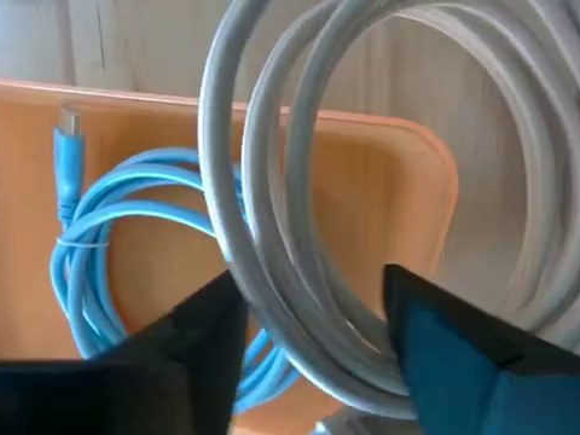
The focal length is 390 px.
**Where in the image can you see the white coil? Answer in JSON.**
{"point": [302, 344]}

